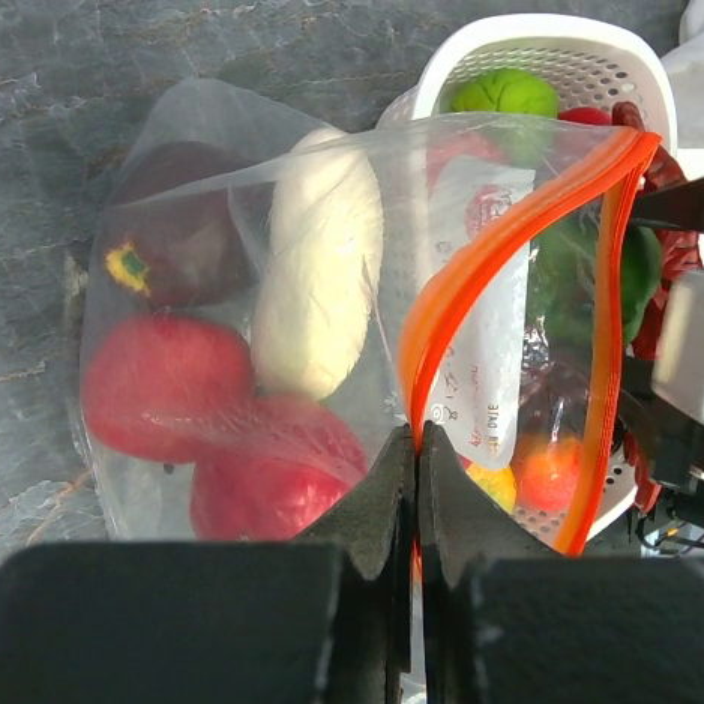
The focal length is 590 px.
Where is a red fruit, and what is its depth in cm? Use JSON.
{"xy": [161, 379], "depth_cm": 26.3}
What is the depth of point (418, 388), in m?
0.12
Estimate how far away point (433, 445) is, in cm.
12.7
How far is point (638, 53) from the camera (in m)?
0.38
